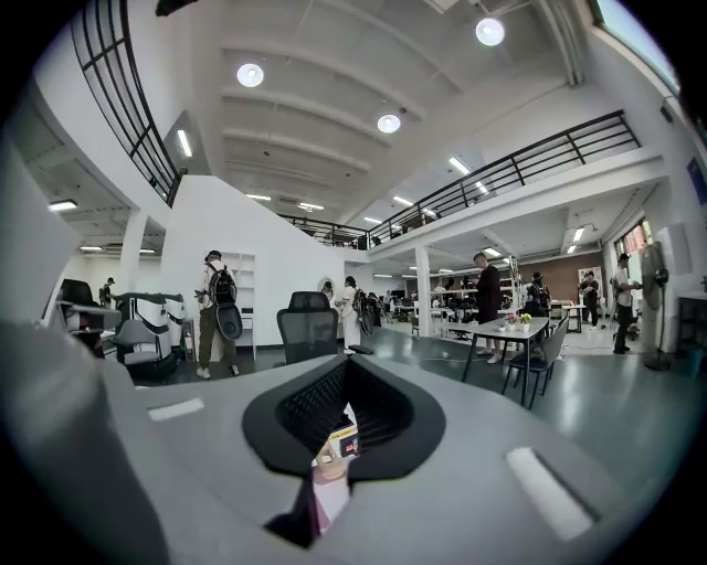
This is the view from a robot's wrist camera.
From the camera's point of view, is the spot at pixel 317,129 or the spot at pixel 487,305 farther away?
spot at pixel 317,129
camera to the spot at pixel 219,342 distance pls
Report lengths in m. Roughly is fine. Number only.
2.3
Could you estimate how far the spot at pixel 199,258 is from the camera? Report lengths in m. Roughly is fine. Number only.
2.5
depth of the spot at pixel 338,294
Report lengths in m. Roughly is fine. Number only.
4.1
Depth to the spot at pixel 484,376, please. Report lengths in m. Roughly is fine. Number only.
1.6
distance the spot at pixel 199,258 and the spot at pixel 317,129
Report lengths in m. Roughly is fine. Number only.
5.3
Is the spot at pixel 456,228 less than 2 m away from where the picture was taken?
no
